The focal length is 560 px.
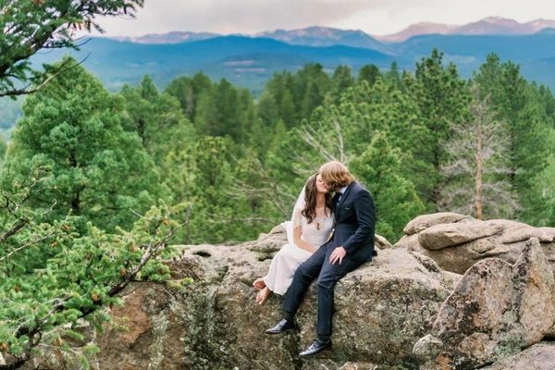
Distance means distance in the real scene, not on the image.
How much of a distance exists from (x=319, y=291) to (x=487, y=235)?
732 cm

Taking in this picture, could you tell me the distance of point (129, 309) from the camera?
9.54 meters

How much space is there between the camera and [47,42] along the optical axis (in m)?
7.23

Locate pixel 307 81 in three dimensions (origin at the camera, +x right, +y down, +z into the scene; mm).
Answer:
(3833, -13150, 71750)

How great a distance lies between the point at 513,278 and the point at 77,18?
20.9 ft

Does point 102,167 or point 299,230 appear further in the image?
point 102,167

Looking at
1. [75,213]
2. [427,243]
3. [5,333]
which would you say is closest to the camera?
[5,333]

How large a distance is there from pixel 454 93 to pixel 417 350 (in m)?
26.1

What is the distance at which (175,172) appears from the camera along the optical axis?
100 ft

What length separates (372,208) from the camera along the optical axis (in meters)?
8.32

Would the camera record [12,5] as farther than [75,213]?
No

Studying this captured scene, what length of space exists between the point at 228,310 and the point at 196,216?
1973 centimetres

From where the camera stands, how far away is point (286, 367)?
8945mm

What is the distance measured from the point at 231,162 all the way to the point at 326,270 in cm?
3925

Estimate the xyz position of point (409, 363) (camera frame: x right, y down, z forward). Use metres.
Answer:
(1.91, 2.59, 8.17)

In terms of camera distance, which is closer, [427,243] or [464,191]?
[427,243]

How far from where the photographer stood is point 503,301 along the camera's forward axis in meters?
6.99

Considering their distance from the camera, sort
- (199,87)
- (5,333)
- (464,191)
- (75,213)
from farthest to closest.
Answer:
(199,87) → (464,191) → (75,213) → (5,333)

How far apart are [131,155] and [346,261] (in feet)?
47.1

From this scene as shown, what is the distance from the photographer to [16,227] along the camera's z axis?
714cm

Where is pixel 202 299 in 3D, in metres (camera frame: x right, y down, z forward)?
(-1.28, 1.94, 9.54)

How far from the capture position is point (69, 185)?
58.2 ft

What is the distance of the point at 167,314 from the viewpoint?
9.61 m
